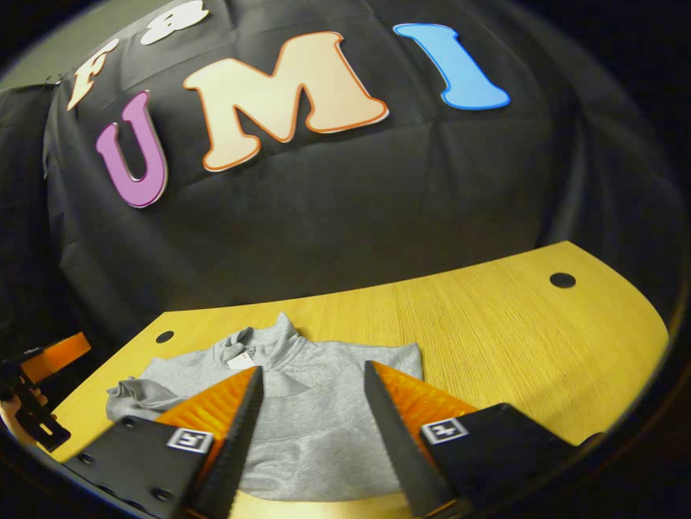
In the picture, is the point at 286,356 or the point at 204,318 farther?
the point at 204,318

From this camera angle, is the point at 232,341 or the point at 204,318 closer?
the point at 232,341

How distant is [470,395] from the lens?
22.5 centimetres

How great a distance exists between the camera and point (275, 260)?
0.522 meters

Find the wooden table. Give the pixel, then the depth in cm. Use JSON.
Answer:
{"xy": [514, 337], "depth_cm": 29.3}

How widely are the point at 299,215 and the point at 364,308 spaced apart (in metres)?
0.237

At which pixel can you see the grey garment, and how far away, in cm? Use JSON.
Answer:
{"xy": [316, 418], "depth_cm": 24.0}

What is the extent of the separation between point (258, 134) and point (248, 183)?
0.112 m

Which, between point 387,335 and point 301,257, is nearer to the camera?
point 387,335

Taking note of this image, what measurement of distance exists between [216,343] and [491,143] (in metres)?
0.693

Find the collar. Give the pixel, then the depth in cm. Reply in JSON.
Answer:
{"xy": [283, 333], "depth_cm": 37.7}

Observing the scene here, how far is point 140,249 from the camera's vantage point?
51.3 centimetres

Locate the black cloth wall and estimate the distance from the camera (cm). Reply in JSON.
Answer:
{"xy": [316, 203], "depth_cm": 46.4}

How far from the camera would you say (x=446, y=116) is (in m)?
0.386

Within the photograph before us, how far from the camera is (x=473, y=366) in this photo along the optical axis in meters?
0.272

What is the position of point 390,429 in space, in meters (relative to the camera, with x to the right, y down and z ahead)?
(0.023, 0.081, 0.085)

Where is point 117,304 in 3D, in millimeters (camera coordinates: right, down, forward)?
(-756, 179, 585)

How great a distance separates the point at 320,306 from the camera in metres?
0.515

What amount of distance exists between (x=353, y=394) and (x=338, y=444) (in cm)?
7.9

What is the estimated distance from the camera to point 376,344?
0.367m

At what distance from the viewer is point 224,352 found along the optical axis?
14.25 inches
